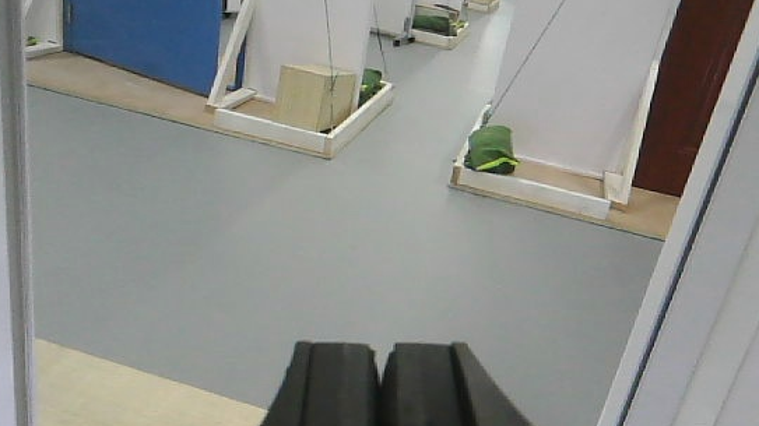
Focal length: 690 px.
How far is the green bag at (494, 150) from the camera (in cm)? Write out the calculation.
Real span ≈ 18.1 cm
Edge pixels: (468, 150), (512, 150)
Span in the image = 512 - 468 = 44 px
Depth = focal length * real span / span in the image = 690 * 18.1 / 44 = 283.8 cm
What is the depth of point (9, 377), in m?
0.715
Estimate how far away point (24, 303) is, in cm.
68.9
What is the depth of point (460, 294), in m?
2.060
